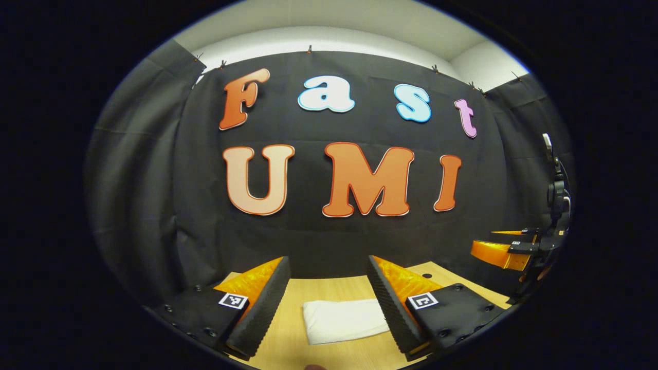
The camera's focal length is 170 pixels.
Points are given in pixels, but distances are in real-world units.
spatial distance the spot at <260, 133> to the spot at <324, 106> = 28.5 cm
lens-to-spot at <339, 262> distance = 69.6 cm
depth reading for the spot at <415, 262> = 74.3 cm
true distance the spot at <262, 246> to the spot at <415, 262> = 80.9 cm
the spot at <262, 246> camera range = 65.5 cm
